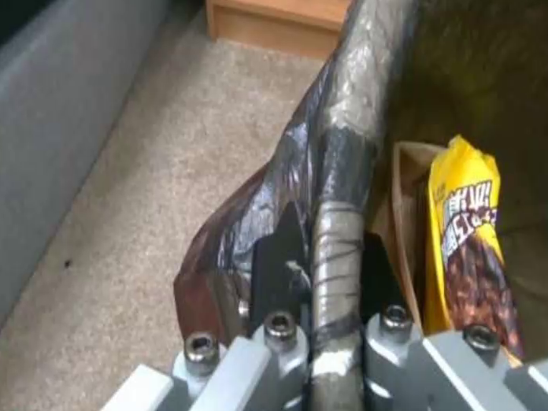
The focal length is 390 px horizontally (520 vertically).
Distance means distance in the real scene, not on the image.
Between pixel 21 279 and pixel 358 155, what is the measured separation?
0.463 metres

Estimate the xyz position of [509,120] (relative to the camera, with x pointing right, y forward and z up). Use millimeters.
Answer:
(135, 225, 36)

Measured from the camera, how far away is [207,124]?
0.613m

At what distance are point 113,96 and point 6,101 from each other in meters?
0.210

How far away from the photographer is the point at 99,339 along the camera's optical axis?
1.363 feet

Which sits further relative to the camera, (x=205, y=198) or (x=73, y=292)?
(x=205, y=198)

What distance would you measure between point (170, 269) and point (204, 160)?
15.1cm

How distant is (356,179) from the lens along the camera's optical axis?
0.335 ft

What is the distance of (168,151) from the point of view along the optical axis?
22.67 inches

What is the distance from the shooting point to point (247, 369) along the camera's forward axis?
0.255ft

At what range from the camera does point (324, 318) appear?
93mm

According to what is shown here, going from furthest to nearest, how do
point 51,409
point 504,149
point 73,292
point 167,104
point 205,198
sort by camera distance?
point 167,104 > point 205,198 > point 73,292 > point 51,409 > point 504,149

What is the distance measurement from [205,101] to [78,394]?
39.1cm

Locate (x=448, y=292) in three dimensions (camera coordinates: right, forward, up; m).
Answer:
(0.093, 0.205, -0.035)

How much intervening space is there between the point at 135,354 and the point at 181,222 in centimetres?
14.7

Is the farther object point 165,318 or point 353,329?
point 165,318

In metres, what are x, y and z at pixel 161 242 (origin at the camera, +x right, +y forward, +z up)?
(-0.146, 0.489, -0.036)

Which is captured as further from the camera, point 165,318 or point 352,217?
point 165,318

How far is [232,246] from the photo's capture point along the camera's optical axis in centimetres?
15.2

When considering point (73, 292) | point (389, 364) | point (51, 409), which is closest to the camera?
point (389, 364)

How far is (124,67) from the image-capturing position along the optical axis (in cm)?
59.2

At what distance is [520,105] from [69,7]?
1.506 ft

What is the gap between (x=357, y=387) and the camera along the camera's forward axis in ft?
0.293
